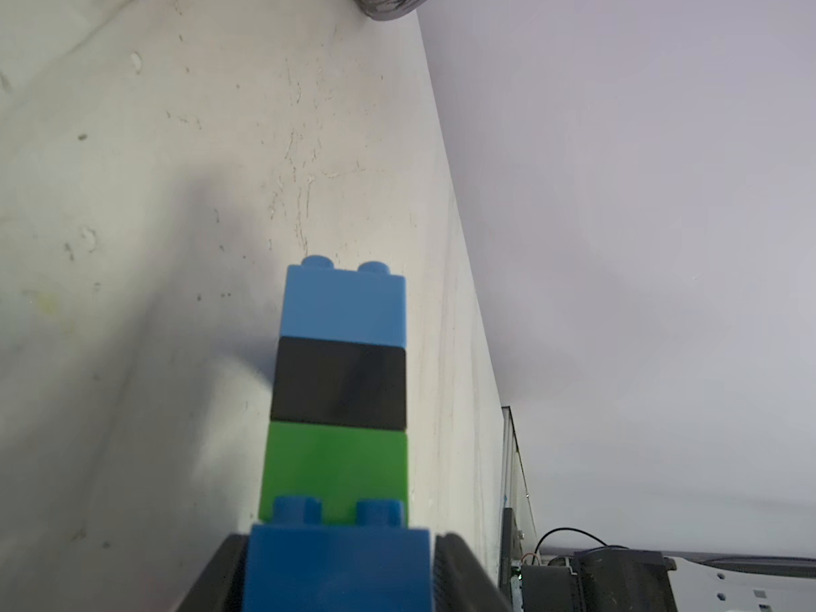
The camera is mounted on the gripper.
Measure the gap from the fingertips to the dark blue bar at (336, 595).

Around 2.0 centimeters to the dark blue bar at (336, 595).

